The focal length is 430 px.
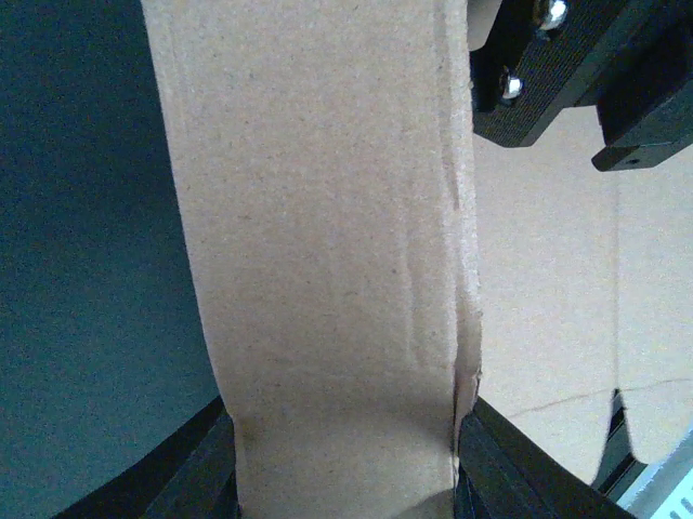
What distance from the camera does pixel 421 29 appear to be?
2.52 inches

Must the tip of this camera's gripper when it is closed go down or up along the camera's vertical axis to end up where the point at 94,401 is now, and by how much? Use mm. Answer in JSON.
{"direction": "down", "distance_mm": 20}

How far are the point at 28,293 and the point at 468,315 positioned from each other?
0.506 feet

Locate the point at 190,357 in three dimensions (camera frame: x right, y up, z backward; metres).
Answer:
(-0.062, -0.037, -0.168)

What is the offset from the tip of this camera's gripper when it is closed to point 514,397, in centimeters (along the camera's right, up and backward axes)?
(8.7, -3.7, -12.5)

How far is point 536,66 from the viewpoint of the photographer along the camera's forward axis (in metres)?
0.086

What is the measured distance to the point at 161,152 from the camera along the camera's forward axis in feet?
0.501

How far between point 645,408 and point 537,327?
10.2cm

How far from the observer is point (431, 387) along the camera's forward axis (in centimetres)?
7.6

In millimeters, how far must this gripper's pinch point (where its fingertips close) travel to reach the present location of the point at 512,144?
79

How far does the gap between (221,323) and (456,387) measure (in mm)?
43

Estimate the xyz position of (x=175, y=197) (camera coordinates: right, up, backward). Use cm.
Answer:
(-6.3, 2.4, -15.6)

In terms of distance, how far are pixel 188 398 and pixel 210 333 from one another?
0.374ft

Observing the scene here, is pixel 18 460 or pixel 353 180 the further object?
pixel 18 460

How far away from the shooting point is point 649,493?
10.32 inches

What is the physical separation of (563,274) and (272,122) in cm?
19.1

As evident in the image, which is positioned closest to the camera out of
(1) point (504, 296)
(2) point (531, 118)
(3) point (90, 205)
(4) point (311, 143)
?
(4) point (311, 143)

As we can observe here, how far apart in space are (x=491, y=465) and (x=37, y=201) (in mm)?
161

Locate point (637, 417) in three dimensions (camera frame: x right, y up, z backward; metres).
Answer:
(0.172, -0.092, -0.249)

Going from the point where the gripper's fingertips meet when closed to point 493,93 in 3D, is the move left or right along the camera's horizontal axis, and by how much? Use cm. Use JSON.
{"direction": "right", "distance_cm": 3.4}

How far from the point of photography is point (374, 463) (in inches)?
3.10

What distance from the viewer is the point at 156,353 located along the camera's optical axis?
16.4cm

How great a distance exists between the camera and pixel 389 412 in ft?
0.251

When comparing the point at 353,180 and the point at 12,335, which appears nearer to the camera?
the point at 353,180

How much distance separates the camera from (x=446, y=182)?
0.225ft

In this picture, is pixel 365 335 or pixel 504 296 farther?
pixel 504 296

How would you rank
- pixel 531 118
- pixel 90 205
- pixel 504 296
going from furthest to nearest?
pixel 504 296 → pixel 90 205 → pixel 531 118
